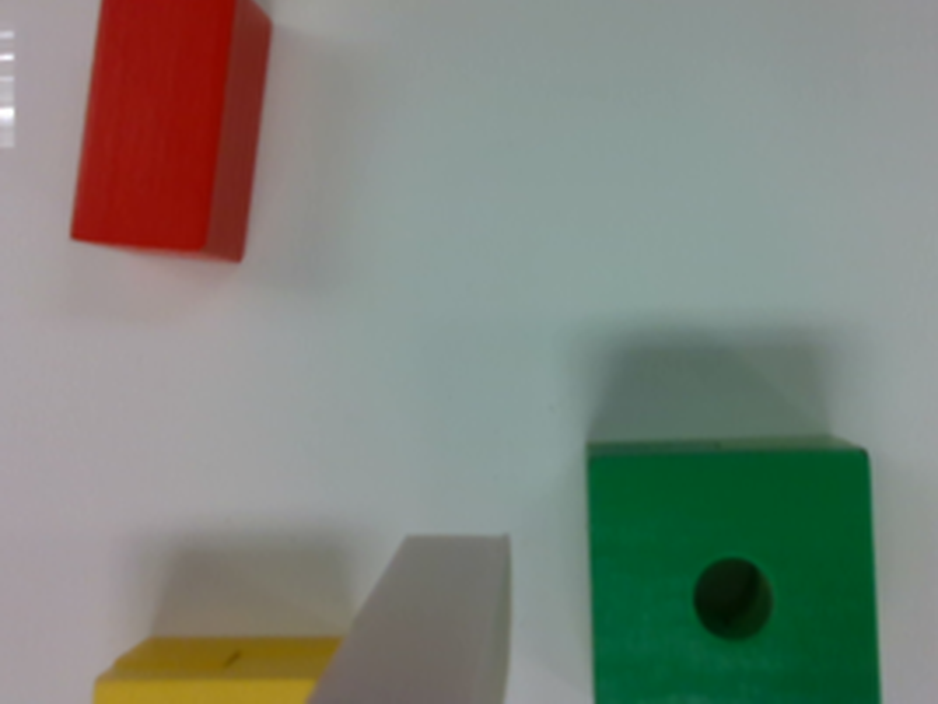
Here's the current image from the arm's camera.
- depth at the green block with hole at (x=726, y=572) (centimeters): 24
